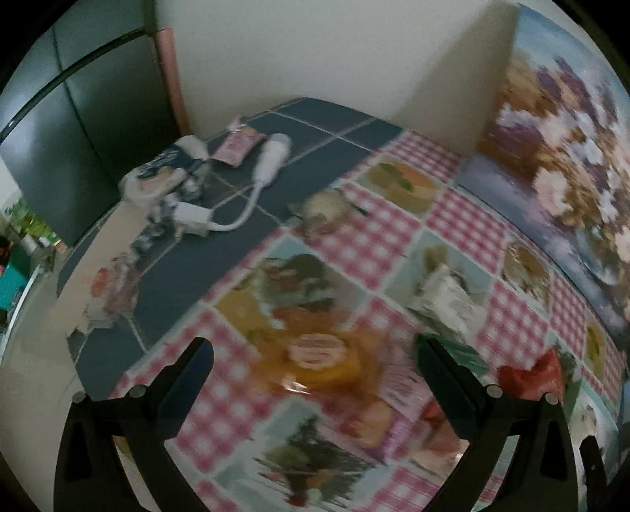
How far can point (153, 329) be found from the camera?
0.217 meters

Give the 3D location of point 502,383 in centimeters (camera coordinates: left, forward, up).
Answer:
(-20.8, 18.3, -12.4)

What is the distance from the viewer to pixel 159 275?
0.251 m

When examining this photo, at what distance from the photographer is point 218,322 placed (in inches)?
8.89

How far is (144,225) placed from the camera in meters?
0.291

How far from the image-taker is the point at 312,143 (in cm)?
39.0

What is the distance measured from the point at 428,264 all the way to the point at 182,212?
0.296 meters

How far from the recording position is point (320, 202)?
0.915ft

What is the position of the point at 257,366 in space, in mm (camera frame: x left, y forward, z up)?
(51, 205, -89)

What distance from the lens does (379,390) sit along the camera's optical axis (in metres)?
0.168

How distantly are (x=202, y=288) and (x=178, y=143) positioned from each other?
0.282m

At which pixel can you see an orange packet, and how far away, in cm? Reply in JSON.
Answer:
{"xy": [315, 353], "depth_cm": 17.2}

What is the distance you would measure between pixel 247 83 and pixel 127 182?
0.599 meters

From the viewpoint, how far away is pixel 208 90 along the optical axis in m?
0.754

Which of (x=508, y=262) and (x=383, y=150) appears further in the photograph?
(x=383, y=150)

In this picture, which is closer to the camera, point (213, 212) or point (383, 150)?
point (213, 212)

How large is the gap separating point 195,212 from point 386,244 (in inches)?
9.00

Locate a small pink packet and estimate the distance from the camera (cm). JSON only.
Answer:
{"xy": [236, 144], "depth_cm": 33.8}
